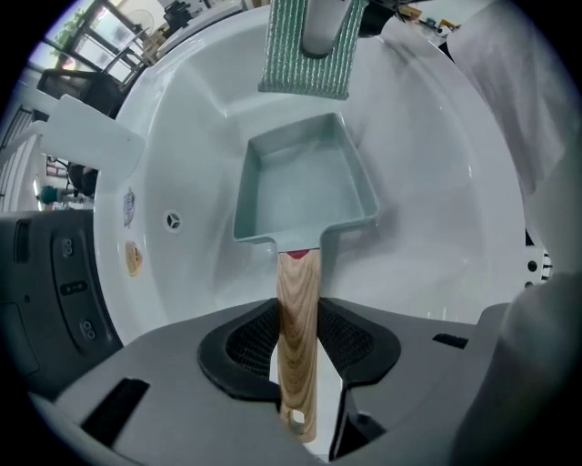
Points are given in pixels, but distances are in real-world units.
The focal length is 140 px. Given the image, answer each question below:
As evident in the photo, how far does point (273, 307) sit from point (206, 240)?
0.14 meters

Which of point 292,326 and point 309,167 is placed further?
point 309,167

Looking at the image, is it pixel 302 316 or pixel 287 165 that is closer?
pixel 302 316

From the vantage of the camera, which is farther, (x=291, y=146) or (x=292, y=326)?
(x=291, y=146)

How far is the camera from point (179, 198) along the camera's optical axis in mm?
136

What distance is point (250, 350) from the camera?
5.9 cm

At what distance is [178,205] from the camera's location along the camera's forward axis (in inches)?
5.29

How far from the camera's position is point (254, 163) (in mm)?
224

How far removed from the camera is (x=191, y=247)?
14.5cm

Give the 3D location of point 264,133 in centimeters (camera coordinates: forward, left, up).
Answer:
(20.8, 5.4, 17.4)

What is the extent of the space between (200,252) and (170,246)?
0.04 metres

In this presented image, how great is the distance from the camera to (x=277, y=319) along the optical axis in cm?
9.4

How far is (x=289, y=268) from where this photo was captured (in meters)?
0.11

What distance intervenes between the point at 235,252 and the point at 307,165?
6.92 inches

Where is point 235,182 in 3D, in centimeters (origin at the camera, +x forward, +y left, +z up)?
(24.0, 11.3, 9.4)

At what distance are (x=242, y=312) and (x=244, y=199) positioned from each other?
0.16 meters

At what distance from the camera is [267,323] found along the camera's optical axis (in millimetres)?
79
